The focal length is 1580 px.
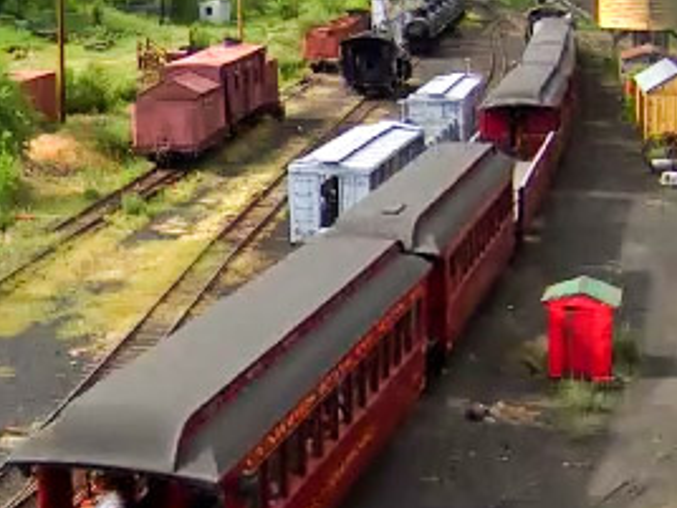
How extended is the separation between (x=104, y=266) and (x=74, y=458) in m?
18.7

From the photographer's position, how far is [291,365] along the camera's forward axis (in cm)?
1778

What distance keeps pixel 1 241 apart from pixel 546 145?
13352mm

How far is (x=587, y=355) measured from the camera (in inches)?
1007

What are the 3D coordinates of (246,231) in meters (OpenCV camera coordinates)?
(-2.11, -0.52, 36.09)

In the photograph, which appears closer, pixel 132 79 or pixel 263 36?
pixel 132 79

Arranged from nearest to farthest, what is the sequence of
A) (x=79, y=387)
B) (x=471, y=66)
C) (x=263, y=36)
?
(x=79, y=387) < (x=471, y=66) < (x=263, y=36)

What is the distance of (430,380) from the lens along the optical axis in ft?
82.7

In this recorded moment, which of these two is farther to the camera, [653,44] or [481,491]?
[653,44]

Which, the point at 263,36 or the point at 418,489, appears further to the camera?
the point at 263,36

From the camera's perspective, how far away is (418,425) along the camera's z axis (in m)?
23.4

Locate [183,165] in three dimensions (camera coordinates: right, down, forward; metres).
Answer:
(-4.41, -2.51, 44.80)

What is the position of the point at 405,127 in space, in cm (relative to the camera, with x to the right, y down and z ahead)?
(153, -292, 3724)

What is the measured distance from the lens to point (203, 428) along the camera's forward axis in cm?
1544

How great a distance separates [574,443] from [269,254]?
40.9 feet

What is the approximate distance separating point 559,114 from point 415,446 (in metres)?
21.0

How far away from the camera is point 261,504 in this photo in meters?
16.3

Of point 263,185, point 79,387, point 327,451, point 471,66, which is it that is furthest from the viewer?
point 471,66

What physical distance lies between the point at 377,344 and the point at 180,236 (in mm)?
16103

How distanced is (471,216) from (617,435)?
17.5ft

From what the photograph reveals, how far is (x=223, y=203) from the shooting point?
40.0 metres

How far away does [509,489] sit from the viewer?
21107mm

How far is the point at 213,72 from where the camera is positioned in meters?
45.9
